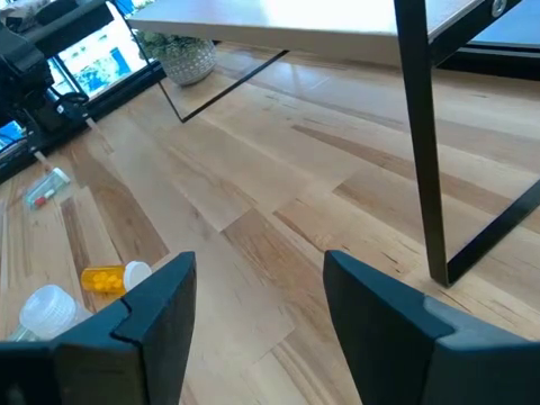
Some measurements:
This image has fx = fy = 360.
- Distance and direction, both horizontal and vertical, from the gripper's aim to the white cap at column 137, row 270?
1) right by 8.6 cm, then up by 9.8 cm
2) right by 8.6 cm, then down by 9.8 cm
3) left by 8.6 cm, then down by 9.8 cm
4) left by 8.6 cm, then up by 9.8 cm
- 3
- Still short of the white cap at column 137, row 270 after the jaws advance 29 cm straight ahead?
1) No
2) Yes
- 1
